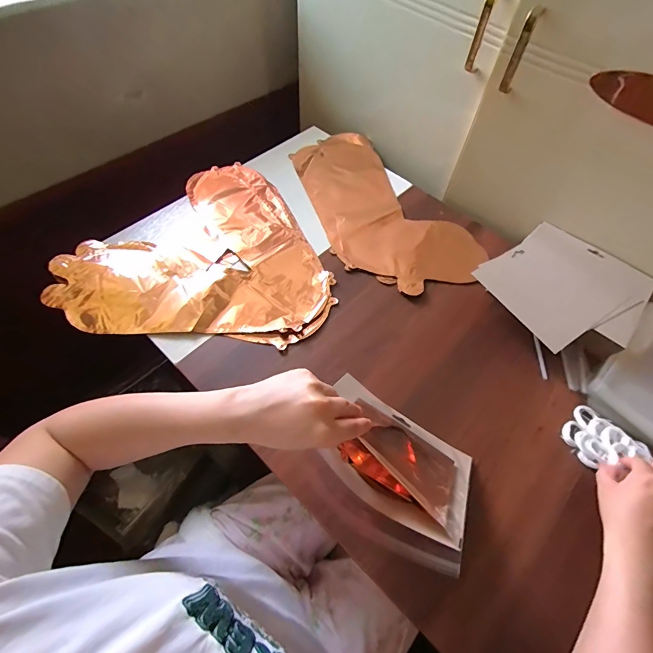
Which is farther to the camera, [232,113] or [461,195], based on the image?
[232,113]

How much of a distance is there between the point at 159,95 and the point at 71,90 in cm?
24.0

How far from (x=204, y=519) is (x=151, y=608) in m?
0.343

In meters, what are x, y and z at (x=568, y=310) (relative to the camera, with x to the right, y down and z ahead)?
(0.362, -0.025, 0.544)

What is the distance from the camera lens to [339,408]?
328 millimetres

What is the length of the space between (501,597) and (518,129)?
812 mm

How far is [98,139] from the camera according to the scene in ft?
2.924

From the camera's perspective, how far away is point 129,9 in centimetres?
68.1

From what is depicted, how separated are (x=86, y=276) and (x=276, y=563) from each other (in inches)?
20.95

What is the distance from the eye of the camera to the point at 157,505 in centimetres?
82.4

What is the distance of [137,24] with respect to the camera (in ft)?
2.357

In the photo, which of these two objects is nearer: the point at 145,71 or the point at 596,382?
the point at 596,382

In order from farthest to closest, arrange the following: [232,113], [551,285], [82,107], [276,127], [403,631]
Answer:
1. [276,127]
2. [232,113]
3. [82,107]
4. [551,285]
5. [403,631]

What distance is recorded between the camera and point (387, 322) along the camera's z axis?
575 mm

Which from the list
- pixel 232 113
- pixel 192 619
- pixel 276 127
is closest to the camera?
pixel 192 619

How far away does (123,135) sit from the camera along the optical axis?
36.02 inches

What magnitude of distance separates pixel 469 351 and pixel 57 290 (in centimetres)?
63.6

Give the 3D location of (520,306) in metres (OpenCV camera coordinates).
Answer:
(0.294, -0.031, 0.553)

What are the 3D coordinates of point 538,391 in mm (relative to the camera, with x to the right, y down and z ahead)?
(305, 93, 523)

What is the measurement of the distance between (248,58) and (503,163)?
73.2 centimetres

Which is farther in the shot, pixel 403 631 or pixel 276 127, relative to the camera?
pixel 276 127

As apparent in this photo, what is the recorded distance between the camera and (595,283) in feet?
1.879

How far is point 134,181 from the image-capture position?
800 millimetres
